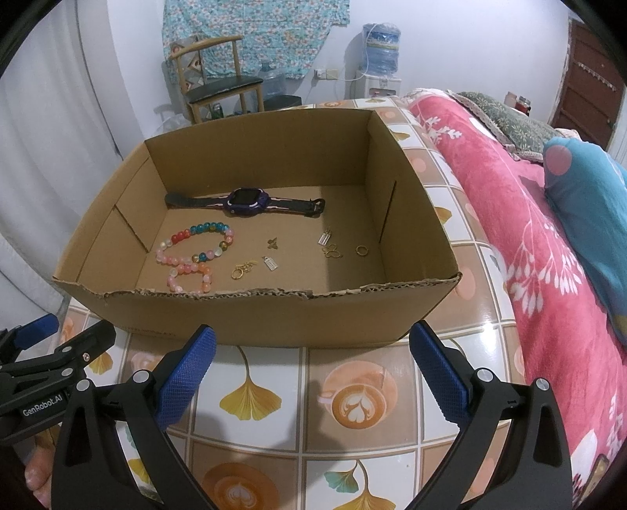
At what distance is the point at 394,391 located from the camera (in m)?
0.174

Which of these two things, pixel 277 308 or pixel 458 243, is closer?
pixel 277 308

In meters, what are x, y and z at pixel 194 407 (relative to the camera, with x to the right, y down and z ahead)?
(-0.104, 0.132, 0.168)

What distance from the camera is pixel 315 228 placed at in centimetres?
27.7

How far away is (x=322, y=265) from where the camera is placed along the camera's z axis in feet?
0.815

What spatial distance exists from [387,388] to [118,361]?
0.912 feet

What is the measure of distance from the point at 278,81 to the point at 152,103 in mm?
914

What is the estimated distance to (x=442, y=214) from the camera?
0.868 feet

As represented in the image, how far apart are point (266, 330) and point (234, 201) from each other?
19.4cm

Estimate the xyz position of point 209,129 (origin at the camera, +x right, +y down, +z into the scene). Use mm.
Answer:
(-124, -159, 245)

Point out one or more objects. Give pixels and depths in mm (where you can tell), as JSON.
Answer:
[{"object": "purple watch", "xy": [249, 201], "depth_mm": 287}, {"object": "smaller pink-orange bead bracelet", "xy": [191, 277]}, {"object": "open cardboard box", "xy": [274, 314], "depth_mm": 128}, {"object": "pink blanket", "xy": [549, 255]}, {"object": "chair", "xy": [220, 88], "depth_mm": 962}, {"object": "water dispenser", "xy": [378, 51]}]

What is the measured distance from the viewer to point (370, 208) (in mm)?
290

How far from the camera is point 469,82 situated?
1248 mm

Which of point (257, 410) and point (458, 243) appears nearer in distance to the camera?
point (257, 410)

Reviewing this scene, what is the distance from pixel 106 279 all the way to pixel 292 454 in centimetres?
24.6

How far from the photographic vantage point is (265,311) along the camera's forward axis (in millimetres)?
124

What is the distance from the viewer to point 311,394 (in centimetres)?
17.8

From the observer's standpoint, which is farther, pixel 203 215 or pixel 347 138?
pixel 203 215
